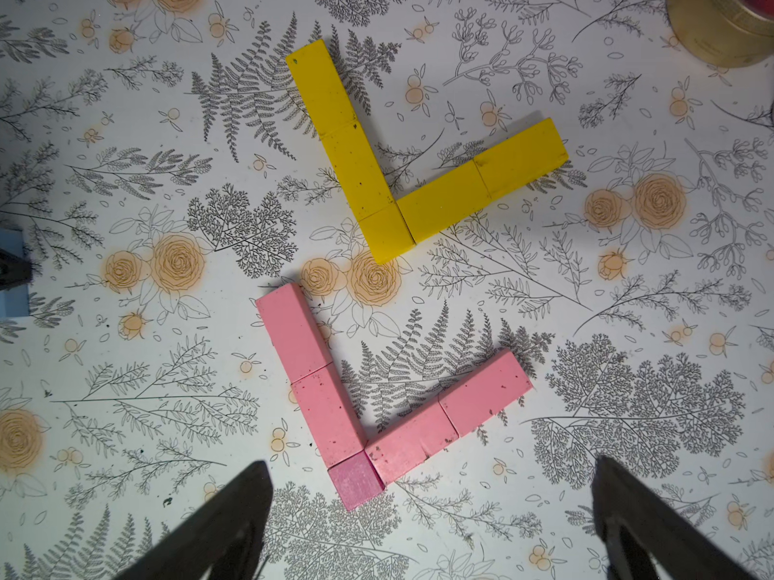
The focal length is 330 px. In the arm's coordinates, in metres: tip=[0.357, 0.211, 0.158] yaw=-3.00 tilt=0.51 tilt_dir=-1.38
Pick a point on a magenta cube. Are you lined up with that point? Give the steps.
Magenta cube: pixel (357, 480)
Going straight down, the gripper lands at: (435, 375)
Error right in the picture ≈ -0.054 m
Error up in the picture ≈ -0.066 m
Picture right, in the arm's axes = (cos(yaw), sin(yaw)) = (cos(-3.00), sin(-3.00)) = (-0.990, -0.141)
Picture up, in the arm's axes = (-sin(yaw), cos(yaw)) = (0.141, -0.990)
Move = error right * picture right + error up * picture up = -0.054 * (-0.990, -0.141) + (-0.066) * (0.141, -0.990) = (0.044, 0.073) m
Goal = tip + move = (0.357, 0.211) + (0.044, 0.073) = (0.401, 0.284) m
Distance to move = sqrt(0.044^2 + 0.073^2) = 0.085 m
Lined up (within 0.02 m)? 0.085 >= 0.02, so no
